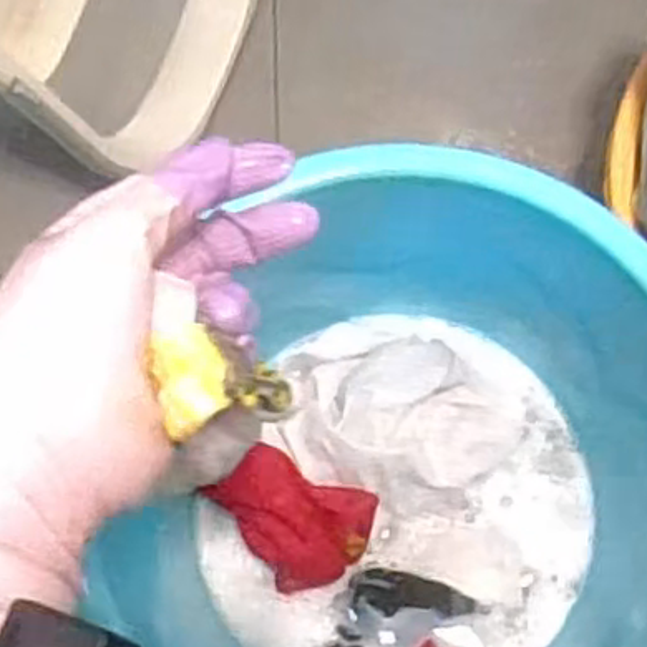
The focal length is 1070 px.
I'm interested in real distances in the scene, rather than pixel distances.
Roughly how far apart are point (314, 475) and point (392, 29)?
372 mm

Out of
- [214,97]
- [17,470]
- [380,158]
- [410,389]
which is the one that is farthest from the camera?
[214,97]

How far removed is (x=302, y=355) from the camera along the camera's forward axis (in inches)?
26.40

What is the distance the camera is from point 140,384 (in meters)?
0.32

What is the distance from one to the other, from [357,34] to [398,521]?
1.268ft

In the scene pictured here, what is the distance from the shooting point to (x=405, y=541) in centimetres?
64.6

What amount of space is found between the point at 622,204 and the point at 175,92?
346 millimetres

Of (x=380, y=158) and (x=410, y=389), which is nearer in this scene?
(x=380, y=158)

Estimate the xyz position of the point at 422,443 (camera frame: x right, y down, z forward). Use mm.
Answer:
(58, 70, 621)

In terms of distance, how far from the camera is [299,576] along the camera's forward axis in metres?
0.64

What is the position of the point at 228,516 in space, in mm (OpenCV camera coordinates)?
(-58, 118, 648)

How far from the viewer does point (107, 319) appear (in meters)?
0.31

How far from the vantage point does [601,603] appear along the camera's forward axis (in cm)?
63.7

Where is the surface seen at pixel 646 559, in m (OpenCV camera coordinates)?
(0.196, 0.143, 0.631)

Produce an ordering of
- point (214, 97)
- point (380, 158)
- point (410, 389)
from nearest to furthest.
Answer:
point (380, 158)
point (410, 389)
point (214, 97)

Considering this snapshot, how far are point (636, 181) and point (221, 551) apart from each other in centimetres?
34.4

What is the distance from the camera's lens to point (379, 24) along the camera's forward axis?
0.83 meters

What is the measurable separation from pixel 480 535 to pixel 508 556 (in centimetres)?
2.2

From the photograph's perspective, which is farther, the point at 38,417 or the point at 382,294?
the point at 382,294

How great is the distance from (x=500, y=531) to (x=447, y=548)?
3.4 cm

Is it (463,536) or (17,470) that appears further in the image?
(463,536)

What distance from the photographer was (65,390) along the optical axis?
0.30 metres

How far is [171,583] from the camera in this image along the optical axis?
0.63m
